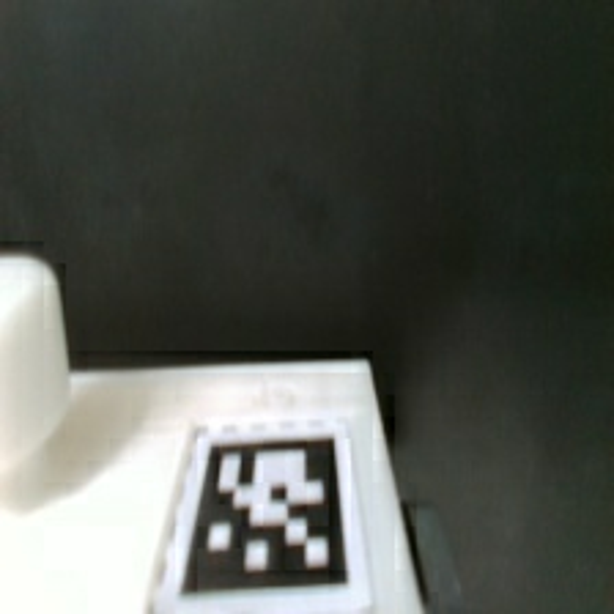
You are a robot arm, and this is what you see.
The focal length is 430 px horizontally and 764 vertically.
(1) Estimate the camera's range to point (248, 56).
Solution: 87 millimeters.
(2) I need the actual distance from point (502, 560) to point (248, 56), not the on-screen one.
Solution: 86 millimeters.
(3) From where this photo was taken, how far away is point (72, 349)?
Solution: 100 millimeters.
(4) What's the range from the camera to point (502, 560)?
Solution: 102 millimeters.
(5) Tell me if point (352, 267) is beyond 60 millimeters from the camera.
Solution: Yes.
